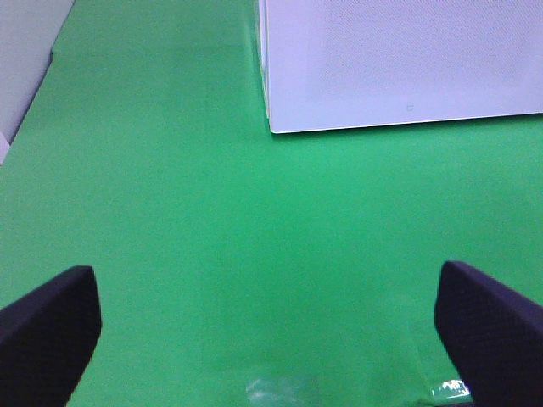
- the microwave at column 399, row 59 depth: 19 inches
- the spot at pixel column 151, row 293 depth: 16 inches
- the spot at pixel column 356, row 373 depth: 14 inches
- the spot at pixel column 102, row 219 depth: 19 inches
- the spot at pixel column 97, row 393 depth: 14 inches
- the spot at pixel column 101, row 275 depth: 17 inches
- sensor-to-spot at pixel column 479, row 337 distance: 4 inches
